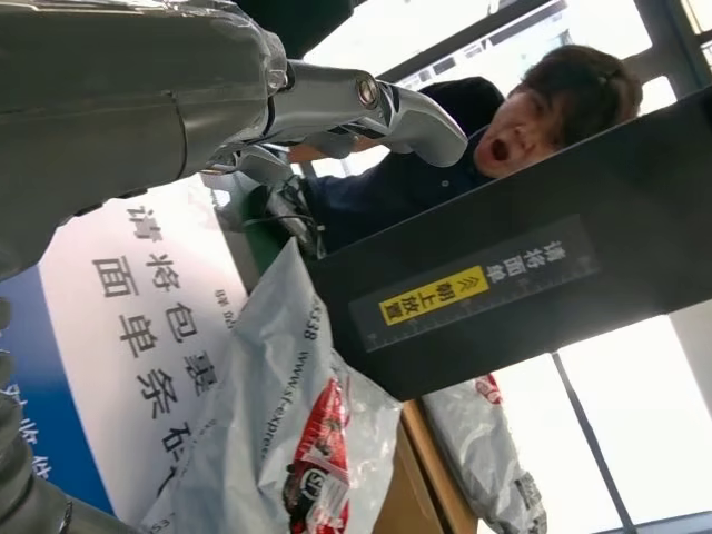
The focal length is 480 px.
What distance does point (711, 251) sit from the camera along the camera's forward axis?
0.348 metres

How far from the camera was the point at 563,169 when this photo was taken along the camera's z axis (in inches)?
14.71

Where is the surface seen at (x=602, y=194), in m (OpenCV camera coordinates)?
(0.186, -0.055, 0.366)

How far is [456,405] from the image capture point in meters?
0.516

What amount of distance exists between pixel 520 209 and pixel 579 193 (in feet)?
0.145

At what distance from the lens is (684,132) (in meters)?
0.351

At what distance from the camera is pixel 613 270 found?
0.366 metres

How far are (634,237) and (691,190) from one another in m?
0.049

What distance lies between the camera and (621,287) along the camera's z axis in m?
0.364

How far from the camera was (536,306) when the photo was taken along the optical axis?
14.98 inches

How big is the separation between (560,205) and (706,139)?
0.348ft

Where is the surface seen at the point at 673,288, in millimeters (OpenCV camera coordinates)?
(231, 16, 355)

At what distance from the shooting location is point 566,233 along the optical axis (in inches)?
14.71

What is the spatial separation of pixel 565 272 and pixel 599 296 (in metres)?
0.030

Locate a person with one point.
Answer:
[535,124]
